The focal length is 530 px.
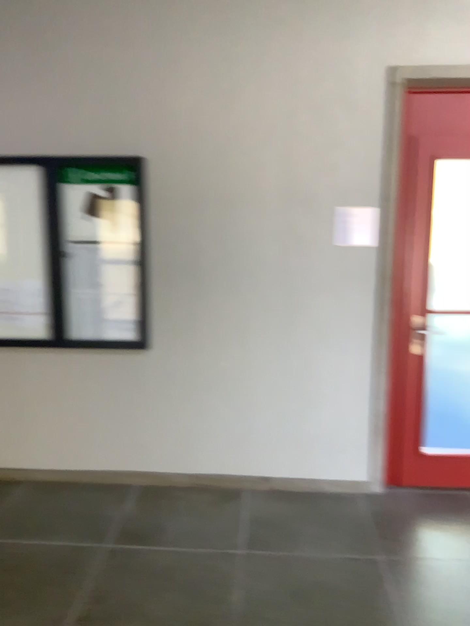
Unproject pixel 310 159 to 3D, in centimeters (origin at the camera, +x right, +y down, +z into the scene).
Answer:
(44, -84, 299)

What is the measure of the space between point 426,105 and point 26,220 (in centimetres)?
241

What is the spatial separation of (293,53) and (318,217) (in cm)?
91

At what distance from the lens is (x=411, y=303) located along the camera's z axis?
10.3 feet

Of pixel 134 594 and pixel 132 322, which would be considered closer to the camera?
pixel 134 594

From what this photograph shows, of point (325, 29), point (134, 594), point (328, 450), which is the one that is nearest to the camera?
point (134, 594)

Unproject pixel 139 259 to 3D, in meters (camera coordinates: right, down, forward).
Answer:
(-0.56, -0.28, 3.14)

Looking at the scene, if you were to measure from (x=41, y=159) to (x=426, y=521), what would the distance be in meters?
3.01

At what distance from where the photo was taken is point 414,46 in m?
2.87

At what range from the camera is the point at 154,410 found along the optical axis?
3.28 meters

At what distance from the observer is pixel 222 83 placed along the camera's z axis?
297 cm

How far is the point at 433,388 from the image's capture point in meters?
3.18

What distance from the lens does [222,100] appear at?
299 centimetres

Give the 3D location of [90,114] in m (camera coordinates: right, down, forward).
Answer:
(-0.83, -1.11, 3.05)

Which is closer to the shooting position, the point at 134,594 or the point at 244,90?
the point at 134,594

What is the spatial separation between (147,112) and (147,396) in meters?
1.69

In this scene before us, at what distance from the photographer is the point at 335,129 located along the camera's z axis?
2.96m

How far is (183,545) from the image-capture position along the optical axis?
2.65 metres

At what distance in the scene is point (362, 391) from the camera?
3168 mm

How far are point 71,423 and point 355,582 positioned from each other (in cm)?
191

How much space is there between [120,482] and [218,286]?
137cm

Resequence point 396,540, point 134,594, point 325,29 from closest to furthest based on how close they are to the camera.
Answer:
point 134,594
point 396,540
point 325,29
